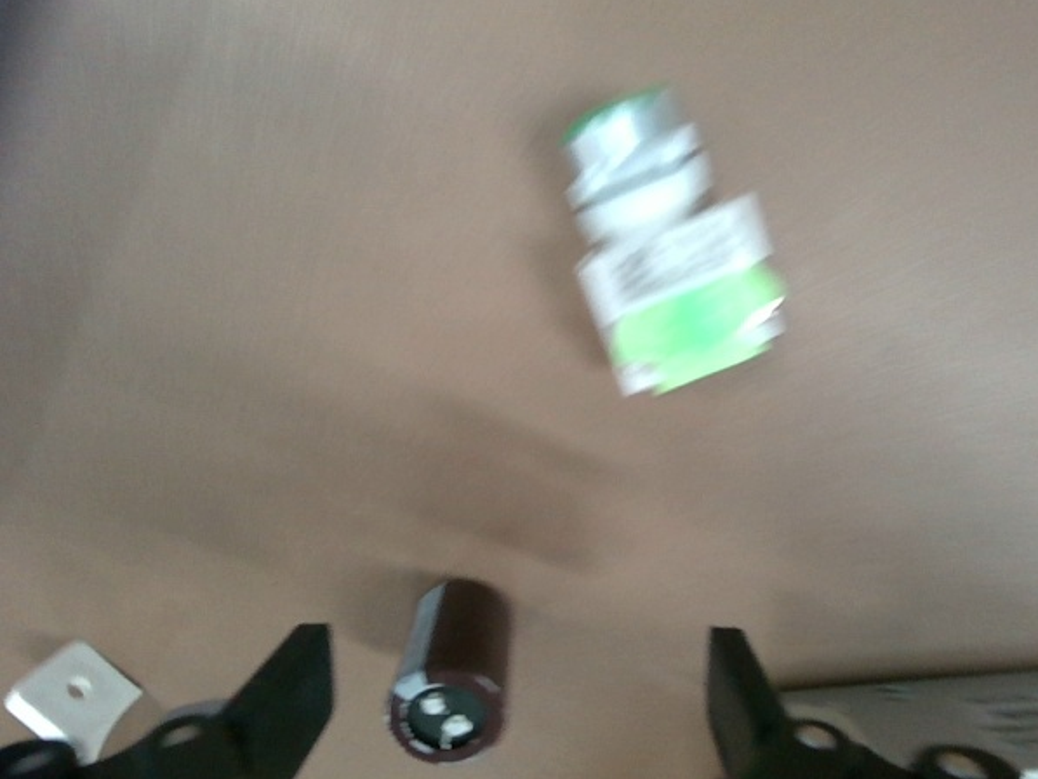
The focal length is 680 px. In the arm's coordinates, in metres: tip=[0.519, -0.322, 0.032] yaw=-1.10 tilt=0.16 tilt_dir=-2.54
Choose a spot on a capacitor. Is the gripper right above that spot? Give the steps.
Capacitor: pixel (445, 706)
Where the gripper would land: (524, 592)
Gap right in the picture ≈ -0.018 m
Gap up in the picture ≈ -0.007 m
Picture right, in the arm's axes = (cos(yaw), sin(yaw)) = (cos(-1.10), sin(-1.10)) = (0.454, -0.891)
Picture up, in the arm's axes = (-sin(yaw), cos(yaw)) = (0.891, 0.454)
Move = gap right × picture right + gap up × picture up = -0.018 × (0.454, -0.891) + (-0.007) × (0.891, 0.454) = (-0.014, 0.013) m
Target = tip + move = (0.519, -0.322) + (-0.014, 0.013) = (0.505, -0.309) m
Distance to move = √((-0.014)² + 0.013²) = 0.019 m
Lined up (within 0.02 m)? 0.019 < 0.02, so yes
